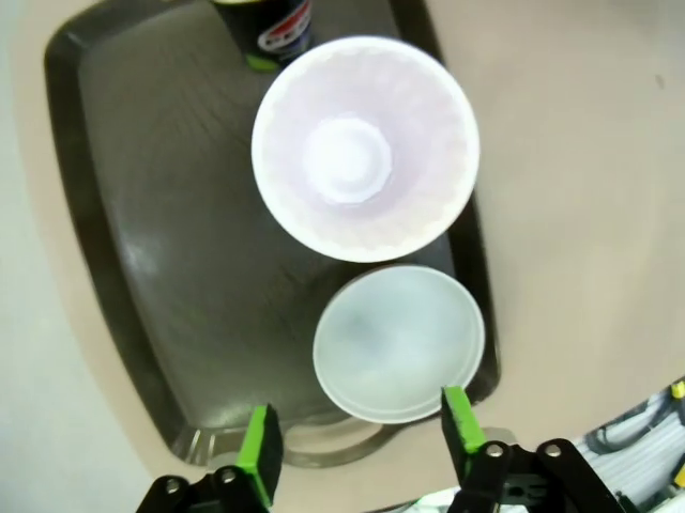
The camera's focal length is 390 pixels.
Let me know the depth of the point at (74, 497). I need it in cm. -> roughly 31 cm
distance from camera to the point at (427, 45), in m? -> roughly 0.24 m
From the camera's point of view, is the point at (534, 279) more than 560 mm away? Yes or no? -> no
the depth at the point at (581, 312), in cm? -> roughly 30 cm
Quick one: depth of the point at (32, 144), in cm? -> roughly 23 cm
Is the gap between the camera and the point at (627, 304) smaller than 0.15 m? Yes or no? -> no
